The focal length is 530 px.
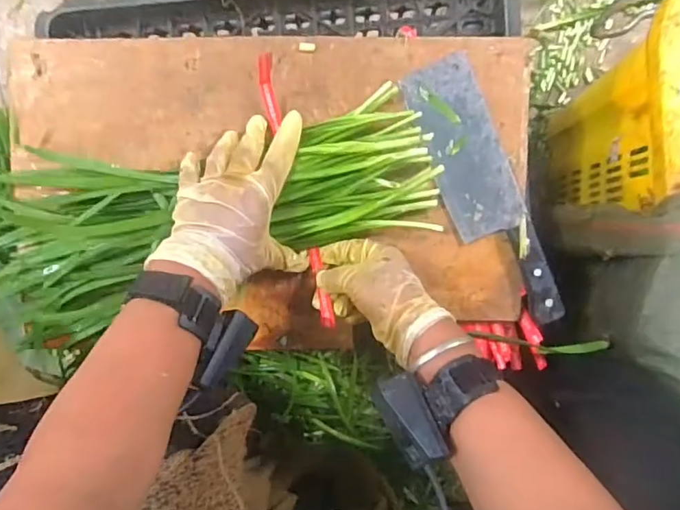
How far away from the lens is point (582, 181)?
69.4 cm

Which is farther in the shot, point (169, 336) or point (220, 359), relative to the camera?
point (220, 359)

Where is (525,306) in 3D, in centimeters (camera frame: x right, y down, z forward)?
(19.2, 5.5, 54.1)

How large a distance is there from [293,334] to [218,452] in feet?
0.468

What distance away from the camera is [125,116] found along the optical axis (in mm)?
548

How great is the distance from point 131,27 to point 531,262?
1.591 ft

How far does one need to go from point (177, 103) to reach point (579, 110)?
0.501 meters

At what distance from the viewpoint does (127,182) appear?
1.698ft

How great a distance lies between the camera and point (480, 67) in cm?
54.4

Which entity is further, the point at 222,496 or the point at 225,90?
the point at 225,90

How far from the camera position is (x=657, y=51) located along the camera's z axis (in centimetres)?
48.5

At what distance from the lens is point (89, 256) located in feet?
1.687

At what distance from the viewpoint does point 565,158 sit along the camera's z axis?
756 mm

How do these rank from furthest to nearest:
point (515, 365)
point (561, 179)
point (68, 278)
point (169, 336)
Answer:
point (561, 179) > point (515, 365) > point (68, 278) > point (169, 336)

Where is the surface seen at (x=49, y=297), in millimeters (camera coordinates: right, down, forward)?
(-280, 43, 508)

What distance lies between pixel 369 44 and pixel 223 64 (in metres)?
0.145

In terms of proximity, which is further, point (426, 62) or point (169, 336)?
point (426, 62)

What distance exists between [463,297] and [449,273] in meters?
0.030

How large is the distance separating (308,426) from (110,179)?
15.20 inches

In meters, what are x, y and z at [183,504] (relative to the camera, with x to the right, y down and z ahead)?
(-0.128, 0.205, 0.411)

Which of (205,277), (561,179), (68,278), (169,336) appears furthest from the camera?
(561,179)

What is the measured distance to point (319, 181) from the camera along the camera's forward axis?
505mm

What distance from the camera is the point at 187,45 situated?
546mm
